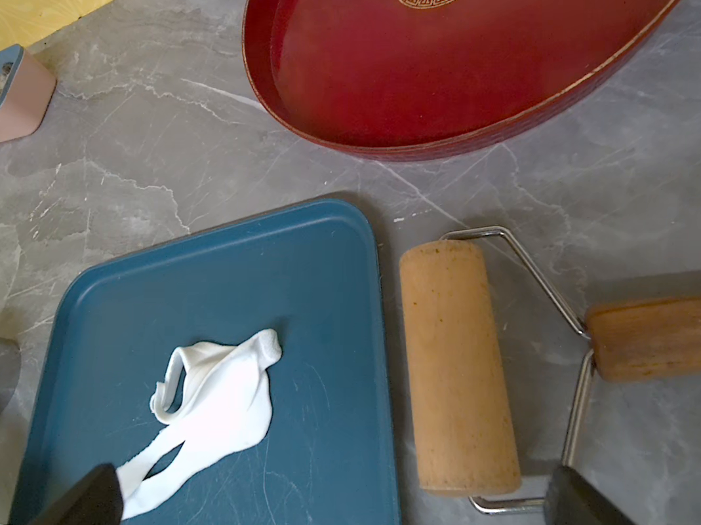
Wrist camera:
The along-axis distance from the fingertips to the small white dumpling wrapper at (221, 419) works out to 12 centimeters.
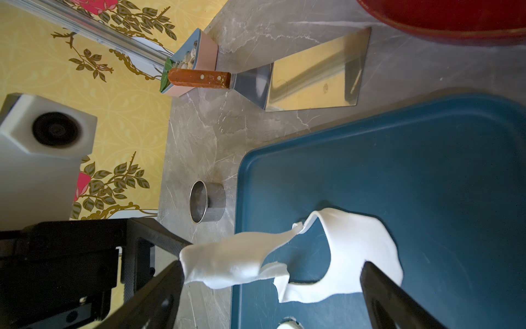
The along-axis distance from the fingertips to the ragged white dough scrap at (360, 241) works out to 5 centimeters.
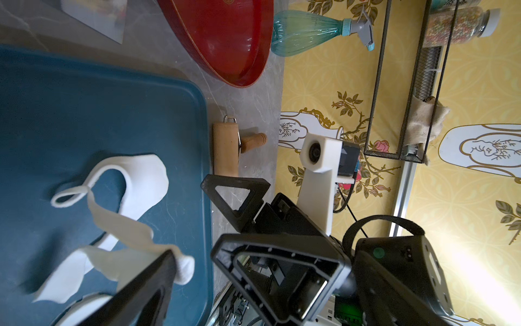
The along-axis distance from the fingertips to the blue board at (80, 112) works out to 8 centimeters.
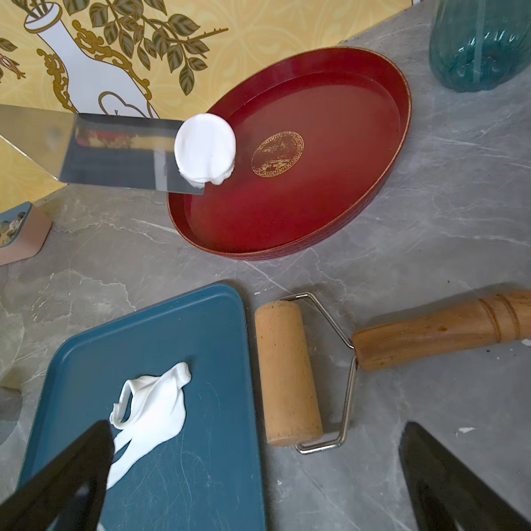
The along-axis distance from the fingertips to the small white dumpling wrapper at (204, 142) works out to 24 centimeters.
